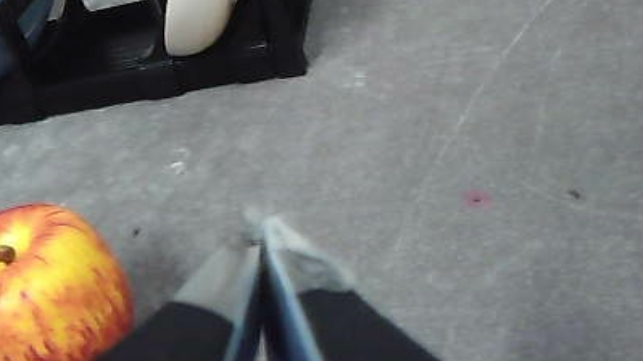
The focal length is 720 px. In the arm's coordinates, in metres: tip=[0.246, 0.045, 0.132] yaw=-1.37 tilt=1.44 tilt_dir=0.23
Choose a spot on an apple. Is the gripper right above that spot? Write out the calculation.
Apple: at (23, 290)
Going straight down, the gripper lands: below the image
Offset right in the image: about -0.099 m
Offset up in the image: about 0.075 m
Image right, in the arm's axes = (cos(yaw), sin(yaw)) = (cos(-1.37), sin(-1.37)) = (0.199, -0.980)
Image up, in the arm's axes = (-sin(yaw), cos(yaw)) = (0.980, 0.199)
Move = offset right * image right + offset up * image up = -0.099 * (0.199, -0.980) + 0.075 * (0.980, 0.199) = (0.054, 0.112) m
New position = tip + move = (0.246, 0.045) + (0.054, 0.112) = (0.300, 0.157) m
Distance to move = sqrt(0.054^2 + 0.112^2) = 0.124 m
Lined up (within 0.02 m)? 0.124 >= 0.02, so no
